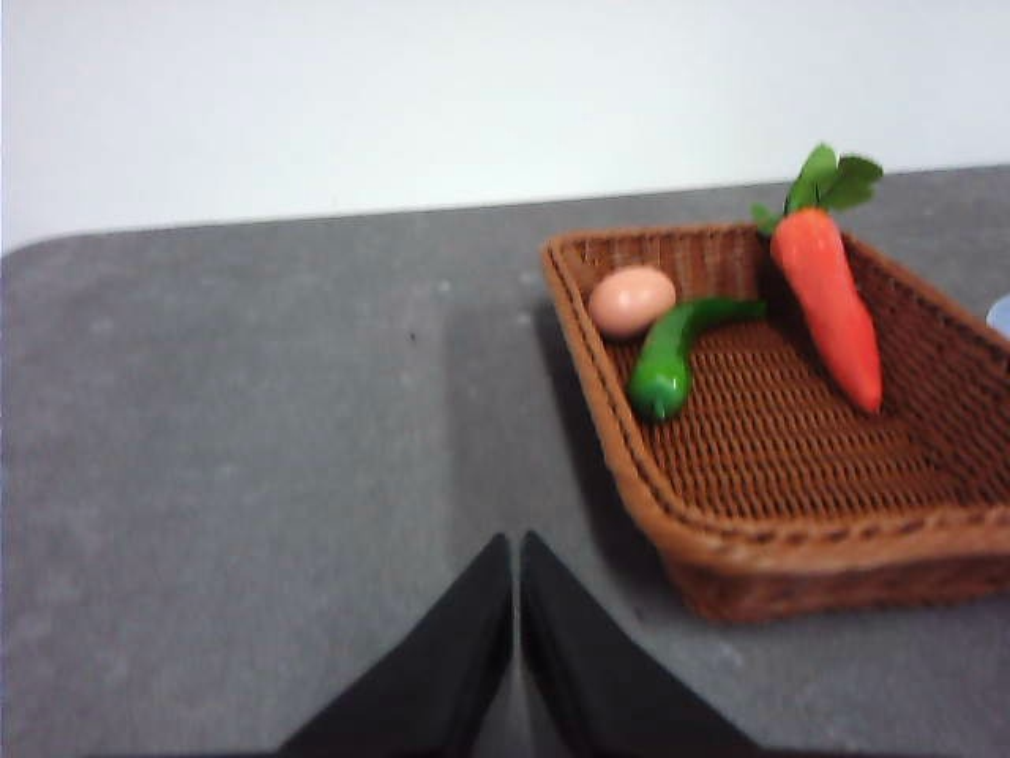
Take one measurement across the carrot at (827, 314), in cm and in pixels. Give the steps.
Real span ≈ 3.1 cm
Opposite edges: (808, 324), (861, 299)
Span in the image = √((861 - 808)² + (324 - 299)²) = 59 px
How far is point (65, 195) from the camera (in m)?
0.653
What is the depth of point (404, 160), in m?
0.687
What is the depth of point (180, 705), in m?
0.249
